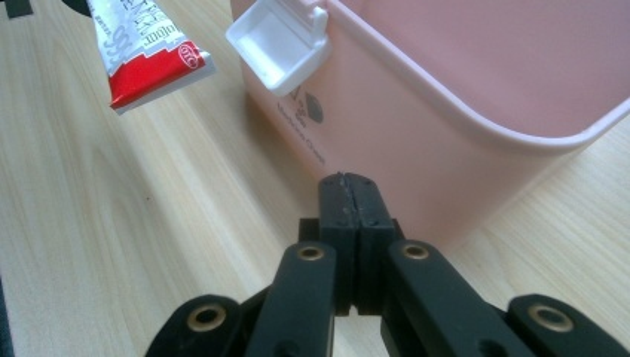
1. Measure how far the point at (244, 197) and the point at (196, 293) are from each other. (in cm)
7 centimetres
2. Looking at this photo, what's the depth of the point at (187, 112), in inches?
10 inches
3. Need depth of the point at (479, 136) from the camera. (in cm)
9 centimetres
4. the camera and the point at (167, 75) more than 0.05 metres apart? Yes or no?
yes
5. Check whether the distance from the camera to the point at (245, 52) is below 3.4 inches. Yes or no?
no
